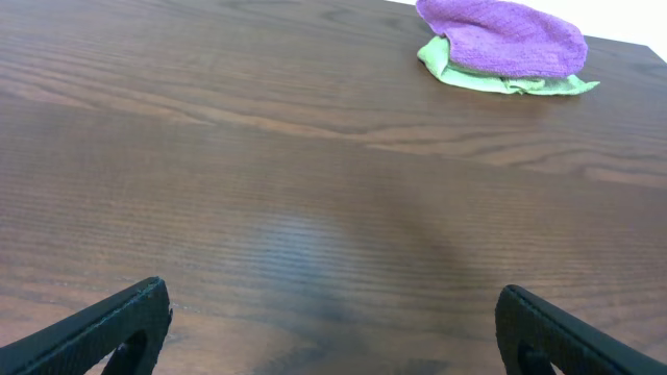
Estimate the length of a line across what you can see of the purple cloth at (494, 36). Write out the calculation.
True size: about 18.9 cm
Endpoints: (429, 25), (586, 53)
Apparent size = sqrt((586 - 429)^2 + (53 - 25)^2) = 159 px
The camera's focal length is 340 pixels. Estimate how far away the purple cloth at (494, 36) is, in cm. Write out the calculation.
Distance = focal length * true size / apparent size = 340 * 18.9 / 159 = 40.4 cm
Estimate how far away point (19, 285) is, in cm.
19.9
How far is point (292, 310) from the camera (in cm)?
21.1
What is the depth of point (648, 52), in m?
0.543
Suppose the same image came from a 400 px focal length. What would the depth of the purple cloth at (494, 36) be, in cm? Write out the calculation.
Distance = focal length * true size / apparent size = 400 * 18.9 / 159 = 47.5 cm
